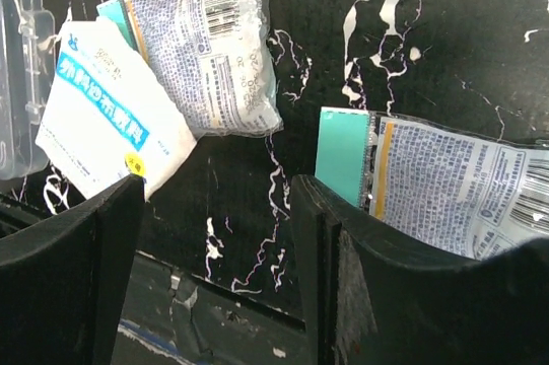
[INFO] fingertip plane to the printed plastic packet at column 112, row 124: 5.5 cm
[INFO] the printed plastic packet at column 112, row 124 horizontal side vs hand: Left
